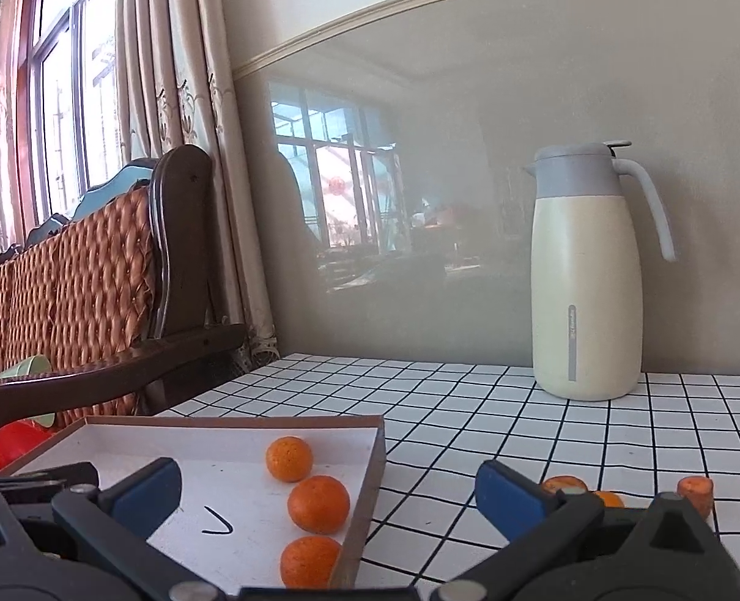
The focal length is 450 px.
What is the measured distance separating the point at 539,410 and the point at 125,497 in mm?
434

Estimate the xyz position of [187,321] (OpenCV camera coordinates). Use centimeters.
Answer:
(-30.7, 3.2, 72.7)

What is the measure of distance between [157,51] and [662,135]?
0.90 meters

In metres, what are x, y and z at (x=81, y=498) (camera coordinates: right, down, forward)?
(-0.057, 0.038, 0.070)

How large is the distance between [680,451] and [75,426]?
0.59 meters

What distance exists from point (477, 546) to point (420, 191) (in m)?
0.51

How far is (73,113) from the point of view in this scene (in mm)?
1314

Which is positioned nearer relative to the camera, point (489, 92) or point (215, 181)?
point (489, 92)

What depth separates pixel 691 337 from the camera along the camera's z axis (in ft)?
1.57

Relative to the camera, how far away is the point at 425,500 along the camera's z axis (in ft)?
1.03

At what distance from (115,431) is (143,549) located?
42.8 centimetres

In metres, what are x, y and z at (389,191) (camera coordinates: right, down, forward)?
(0.030, -0.165, 0.680)

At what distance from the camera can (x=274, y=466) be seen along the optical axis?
13.50 inches

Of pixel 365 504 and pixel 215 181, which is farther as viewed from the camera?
pixel 215 181

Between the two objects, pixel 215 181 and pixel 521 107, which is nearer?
pixel 521 107

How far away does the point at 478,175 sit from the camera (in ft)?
1.98

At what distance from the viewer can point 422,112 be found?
627 millimetres

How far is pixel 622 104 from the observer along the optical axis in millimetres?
481

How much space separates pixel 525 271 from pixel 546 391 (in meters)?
0.18

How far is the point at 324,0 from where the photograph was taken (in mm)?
683

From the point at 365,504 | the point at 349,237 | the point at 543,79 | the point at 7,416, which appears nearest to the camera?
the point at 365,504

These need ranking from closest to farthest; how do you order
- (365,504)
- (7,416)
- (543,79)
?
(365,504) → (7,416) → (543,79)

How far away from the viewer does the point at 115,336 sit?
2.378 feet
